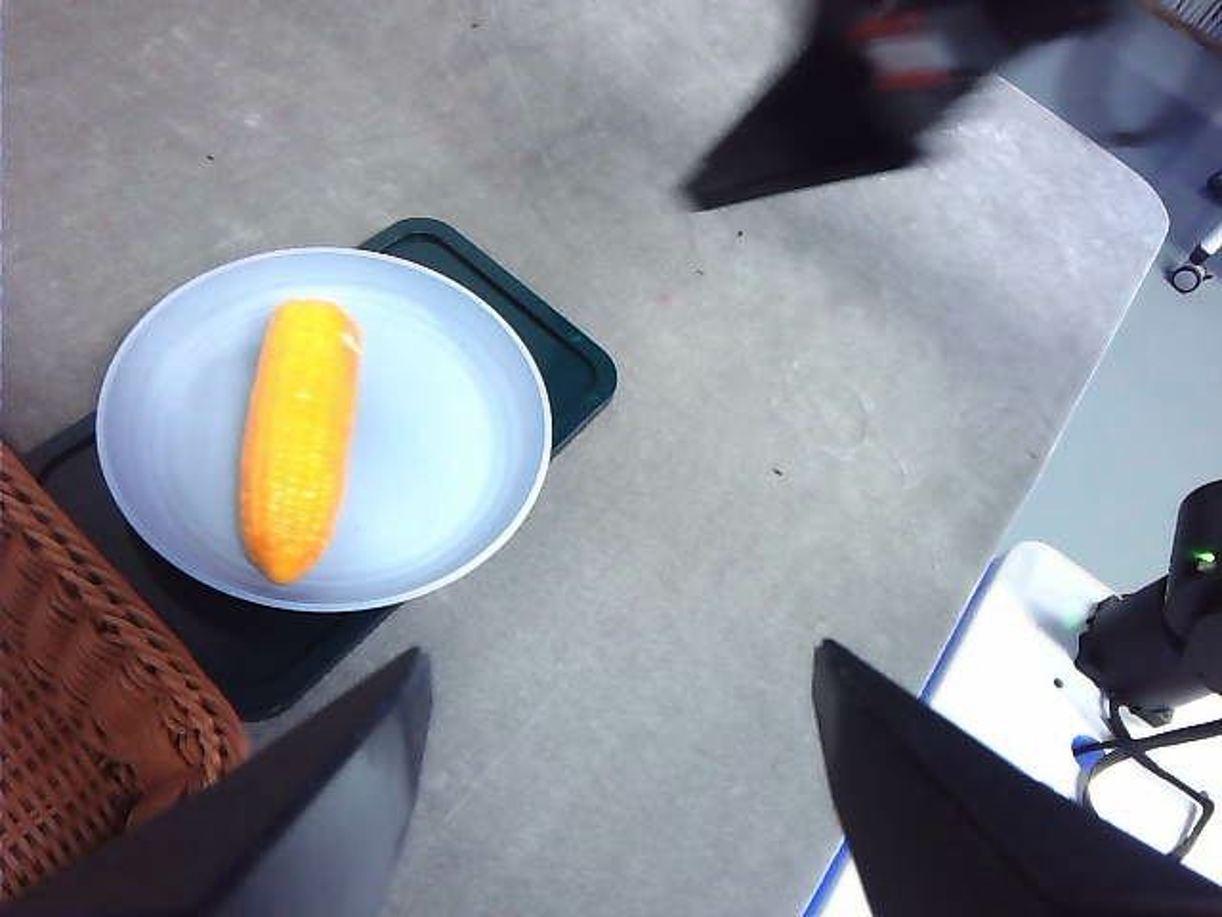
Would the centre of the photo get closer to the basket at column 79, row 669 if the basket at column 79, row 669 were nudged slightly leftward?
No
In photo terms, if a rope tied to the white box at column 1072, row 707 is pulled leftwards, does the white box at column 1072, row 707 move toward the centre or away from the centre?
Toward the centre
